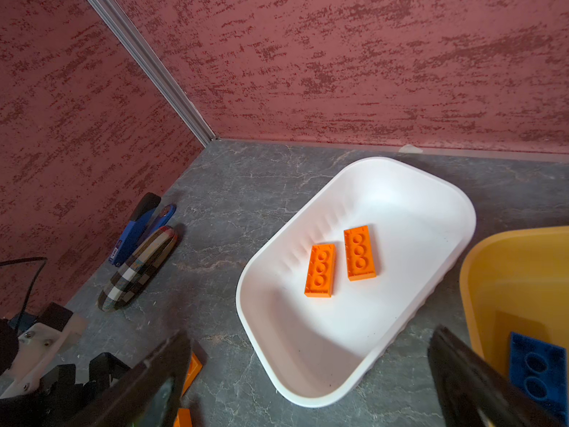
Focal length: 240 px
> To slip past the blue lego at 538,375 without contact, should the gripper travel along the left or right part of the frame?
left
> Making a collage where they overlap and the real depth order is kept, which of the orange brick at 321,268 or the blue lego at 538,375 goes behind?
the orange brick
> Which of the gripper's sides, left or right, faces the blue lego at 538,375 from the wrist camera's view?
right
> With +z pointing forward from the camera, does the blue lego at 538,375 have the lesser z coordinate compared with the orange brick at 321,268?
yes
